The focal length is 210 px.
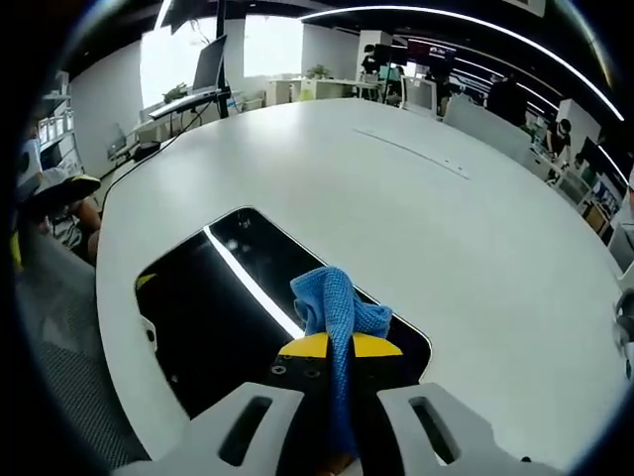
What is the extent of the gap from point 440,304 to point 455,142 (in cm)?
62.3

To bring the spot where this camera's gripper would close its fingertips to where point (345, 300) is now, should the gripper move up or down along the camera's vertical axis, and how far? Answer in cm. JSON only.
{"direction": "up", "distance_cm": 2.3}

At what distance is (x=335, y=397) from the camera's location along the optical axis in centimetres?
7.3

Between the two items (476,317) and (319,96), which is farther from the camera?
(319,96)

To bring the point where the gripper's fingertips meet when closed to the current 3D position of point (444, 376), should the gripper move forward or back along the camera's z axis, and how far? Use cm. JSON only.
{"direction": "back", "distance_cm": 2.0}

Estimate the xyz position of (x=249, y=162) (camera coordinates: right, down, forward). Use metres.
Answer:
(-0.132, -0.132, 0.312)

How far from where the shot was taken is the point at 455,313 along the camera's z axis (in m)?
0.144

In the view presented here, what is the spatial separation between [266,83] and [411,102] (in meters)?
3.532

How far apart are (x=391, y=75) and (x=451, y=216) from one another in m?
3.968

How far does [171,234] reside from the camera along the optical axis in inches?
7.38

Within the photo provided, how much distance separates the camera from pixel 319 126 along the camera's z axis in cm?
47.8

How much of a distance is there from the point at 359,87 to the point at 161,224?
4.260 metres

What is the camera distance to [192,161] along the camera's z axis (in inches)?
12.82

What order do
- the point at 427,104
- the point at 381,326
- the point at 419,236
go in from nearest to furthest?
the point at 381,326 → the point at 419,236 → the point at 427,104

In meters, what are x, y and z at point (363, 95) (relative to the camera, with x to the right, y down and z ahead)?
(0.677, -2.904, 3.400)

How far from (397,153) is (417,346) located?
0.368 m

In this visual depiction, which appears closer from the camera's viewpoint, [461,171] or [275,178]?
[275,178]

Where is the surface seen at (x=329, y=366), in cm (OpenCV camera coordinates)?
(0.0, 5.5, 8.1)

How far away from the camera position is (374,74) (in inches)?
125.06

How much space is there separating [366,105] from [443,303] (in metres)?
0.948

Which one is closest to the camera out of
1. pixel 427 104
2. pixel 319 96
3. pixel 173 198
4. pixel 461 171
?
pixel 173 198

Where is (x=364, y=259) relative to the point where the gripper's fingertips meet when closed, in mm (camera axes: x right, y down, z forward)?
(19, -40, 53)

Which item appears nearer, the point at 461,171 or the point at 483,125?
the point at 461,171

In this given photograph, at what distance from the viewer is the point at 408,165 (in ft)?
1.110

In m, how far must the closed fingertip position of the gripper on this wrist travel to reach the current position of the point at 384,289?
0.050

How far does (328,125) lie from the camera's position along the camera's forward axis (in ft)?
1.601

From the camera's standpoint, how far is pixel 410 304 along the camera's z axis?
0.150 meters
